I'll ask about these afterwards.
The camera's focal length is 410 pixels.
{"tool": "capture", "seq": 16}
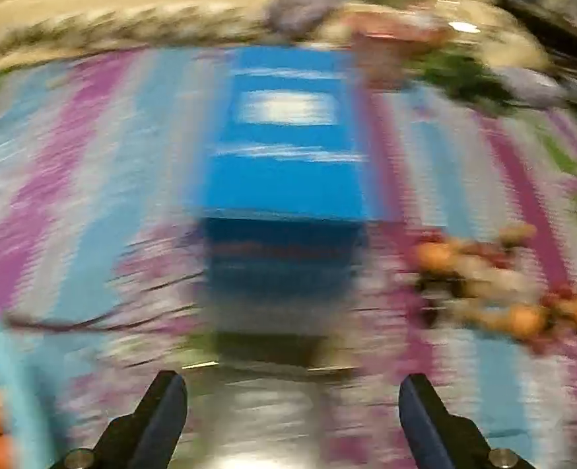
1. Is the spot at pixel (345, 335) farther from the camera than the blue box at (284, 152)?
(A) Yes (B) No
A
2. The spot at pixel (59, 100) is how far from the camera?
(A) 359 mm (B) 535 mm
B
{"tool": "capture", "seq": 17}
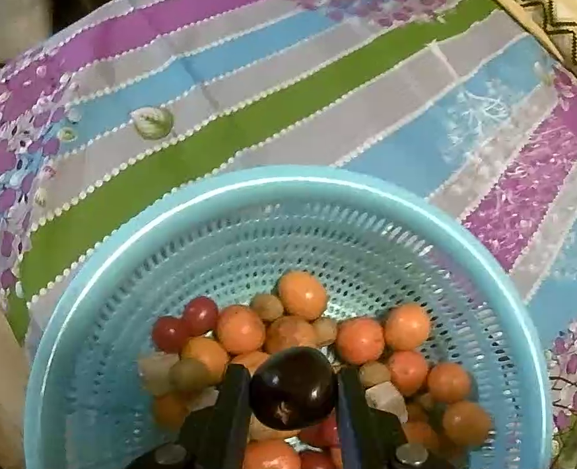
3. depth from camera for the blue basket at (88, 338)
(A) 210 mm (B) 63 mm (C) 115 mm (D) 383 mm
A
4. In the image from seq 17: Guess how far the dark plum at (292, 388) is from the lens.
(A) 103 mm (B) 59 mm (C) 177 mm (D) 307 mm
A
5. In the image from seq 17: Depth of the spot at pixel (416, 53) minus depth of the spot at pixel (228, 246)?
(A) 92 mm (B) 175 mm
B
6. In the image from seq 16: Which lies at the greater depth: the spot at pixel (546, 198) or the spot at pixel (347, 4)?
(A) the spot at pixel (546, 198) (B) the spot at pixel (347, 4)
B
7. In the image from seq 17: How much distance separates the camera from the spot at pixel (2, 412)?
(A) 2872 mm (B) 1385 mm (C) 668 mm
C
